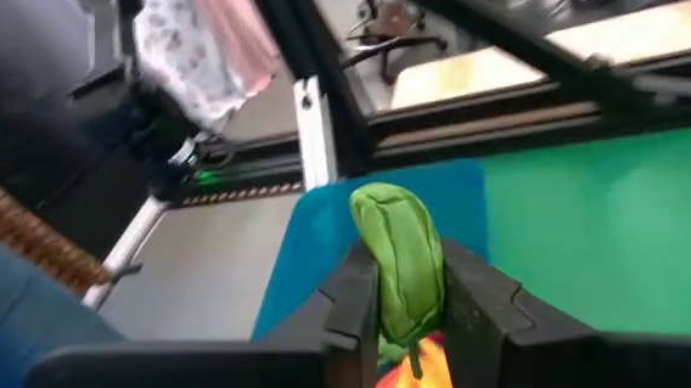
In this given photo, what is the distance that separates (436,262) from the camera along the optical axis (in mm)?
90

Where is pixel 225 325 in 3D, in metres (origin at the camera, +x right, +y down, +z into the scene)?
(-0.410, 0.450, 1.362)

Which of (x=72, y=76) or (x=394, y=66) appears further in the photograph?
(x=394, y=66)

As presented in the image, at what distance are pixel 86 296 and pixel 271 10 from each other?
1.861 metres

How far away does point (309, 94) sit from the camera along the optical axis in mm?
315

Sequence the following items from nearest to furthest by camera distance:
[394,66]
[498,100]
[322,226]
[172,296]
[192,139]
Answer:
[322,226], [498,100], [192,139], [172,296], [394,66]

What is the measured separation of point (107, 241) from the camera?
1.880 metres

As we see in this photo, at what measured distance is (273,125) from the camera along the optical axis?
2322 millimetres

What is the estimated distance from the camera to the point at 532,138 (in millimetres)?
317

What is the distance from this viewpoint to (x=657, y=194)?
24.9cm

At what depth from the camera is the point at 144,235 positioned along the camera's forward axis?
1977mm

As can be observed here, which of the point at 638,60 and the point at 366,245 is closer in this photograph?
the point at 366,245

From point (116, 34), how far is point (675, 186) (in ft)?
1.748

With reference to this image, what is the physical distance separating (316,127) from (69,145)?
1.921m

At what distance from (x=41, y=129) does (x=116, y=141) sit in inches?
65.93

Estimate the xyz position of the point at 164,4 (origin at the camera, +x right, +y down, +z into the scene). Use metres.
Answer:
(-1.020, -1.073, 2.240)

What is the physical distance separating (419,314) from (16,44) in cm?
218.4

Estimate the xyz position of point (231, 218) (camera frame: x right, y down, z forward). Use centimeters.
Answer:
(-51.6, 11.1, 181.1)

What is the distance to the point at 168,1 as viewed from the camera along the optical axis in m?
2.264

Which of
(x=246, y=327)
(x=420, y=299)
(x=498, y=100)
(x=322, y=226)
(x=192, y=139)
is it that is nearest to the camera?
(x=420, y=299)

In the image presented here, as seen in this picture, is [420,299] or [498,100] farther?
[498,100]

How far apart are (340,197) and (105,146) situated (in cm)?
29.9

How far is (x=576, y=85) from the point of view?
0.270 metres
